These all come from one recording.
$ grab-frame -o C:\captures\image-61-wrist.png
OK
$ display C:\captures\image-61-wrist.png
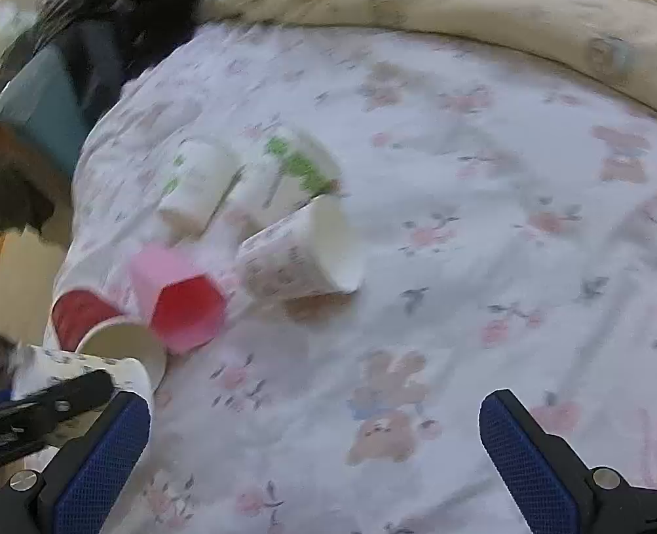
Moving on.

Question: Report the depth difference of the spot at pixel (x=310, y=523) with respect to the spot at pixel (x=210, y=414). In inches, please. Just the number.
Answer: -2.8

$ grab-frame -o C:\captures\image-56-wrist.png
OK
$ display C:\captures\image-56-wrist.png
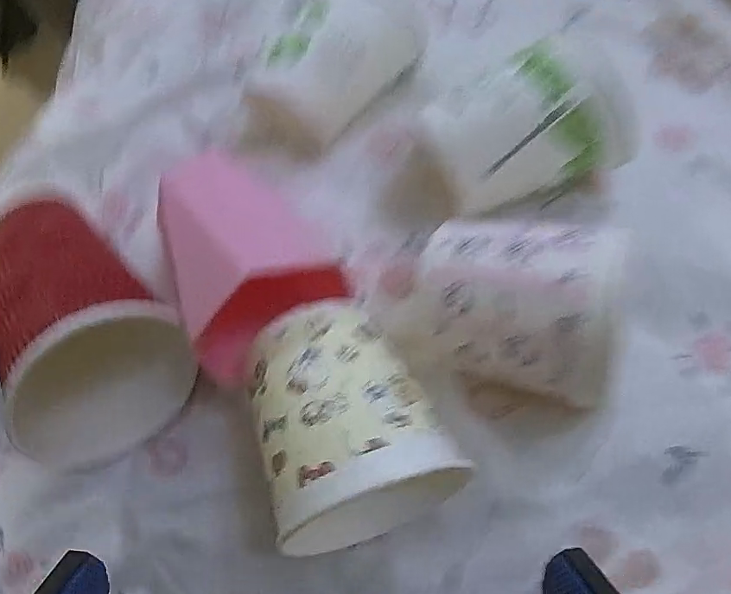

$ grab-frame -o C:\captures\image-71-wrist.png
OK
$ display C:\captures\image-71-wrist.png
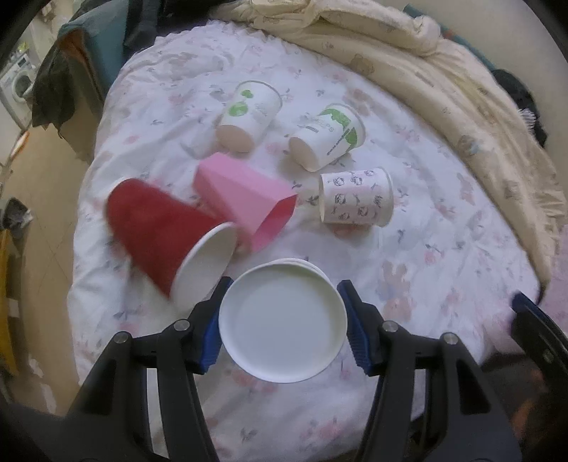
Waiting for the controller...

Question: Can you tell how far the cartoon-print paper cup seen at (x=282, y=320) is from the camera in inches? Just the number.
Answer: 3.2

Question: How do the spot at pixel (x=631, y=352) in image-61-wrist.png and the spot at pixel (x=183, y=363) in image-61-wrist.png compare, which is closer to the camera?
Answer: spot at pixel (x=631, y=352) in image-61-wrist.png

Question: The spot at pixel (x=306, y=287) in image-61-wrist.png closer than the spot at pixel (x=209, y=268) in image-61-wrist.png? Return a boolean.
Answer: true

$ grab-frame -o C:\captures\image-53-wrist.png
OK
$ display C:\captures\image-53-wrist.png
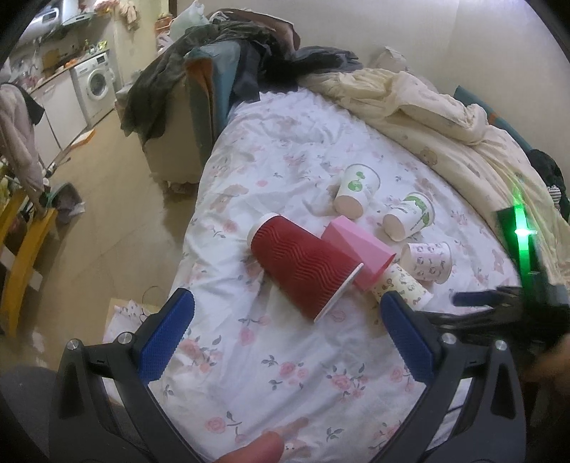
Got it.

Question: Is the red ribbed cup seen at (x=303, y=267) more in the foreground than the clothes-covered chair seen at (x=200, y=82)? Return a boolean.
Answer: true

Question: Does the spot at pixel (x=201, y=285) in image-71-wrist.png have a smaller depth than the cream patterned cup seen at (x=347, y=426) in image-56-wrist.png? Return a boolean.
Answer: false

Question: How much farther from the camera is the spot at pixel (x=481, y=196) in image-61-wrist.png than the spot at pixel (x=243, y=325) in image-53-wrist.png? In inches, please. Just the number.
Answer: 2.9

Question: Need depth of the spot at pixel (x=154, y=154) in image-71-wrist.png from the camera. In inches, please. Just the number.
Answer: 8.9

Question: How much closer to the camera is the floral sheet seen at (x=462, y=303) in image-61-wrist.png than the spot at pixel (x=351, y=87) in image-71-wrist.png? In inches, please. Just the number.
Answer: 4.0

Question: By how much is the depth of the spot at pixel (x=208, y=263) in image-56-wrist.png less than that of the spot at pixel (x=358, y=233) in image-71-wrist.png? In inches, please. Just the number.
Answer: 2.6

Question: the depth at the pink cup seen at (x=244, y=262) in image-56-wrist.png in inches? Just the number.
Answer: 6.9

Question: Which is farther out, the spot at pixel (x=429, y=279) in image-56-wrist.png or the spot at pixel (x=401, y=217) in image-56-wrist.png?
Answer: spot at pixel (x=401, y=217) in image-56-wrist.png

